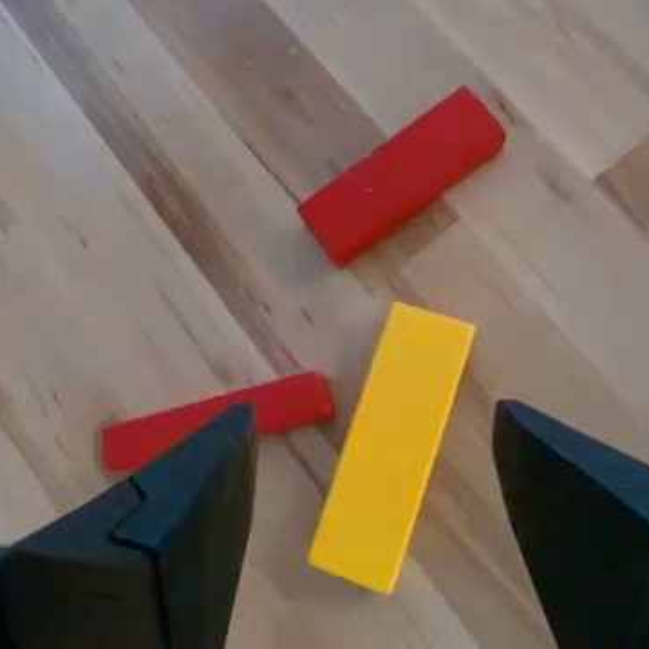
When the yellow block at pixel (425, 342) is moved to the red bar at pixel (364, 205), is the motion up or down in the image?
Up.
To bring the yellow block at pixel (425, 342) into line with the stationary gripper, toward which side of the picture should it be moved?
Left.
